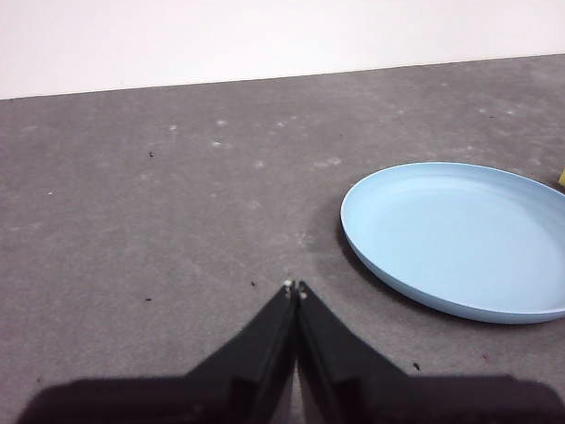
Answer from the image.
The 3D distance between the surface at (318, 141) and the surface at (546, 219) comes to 27.0cm.
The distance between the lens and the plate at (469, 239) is 34.9cm.
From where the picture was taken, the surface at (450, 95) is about 68.2cm away.
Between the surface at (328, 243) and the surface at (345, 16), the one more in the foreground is the surface at (328, 243).
